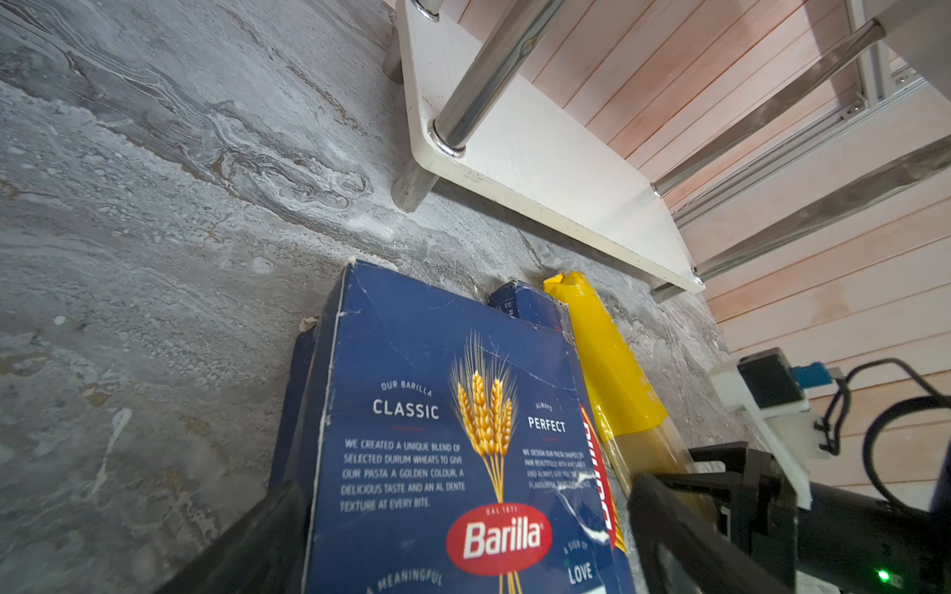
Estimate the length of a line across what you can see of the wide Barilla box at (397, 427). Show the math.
True size ≈ 15.3 cm
Endpoints: (280, 427), (584, 427)
Size in the image = 584 − 280 = 304 px
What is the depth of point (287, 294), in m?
0.19
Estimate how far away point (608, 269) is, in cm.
47.0
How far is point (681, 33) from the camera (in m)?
0.51
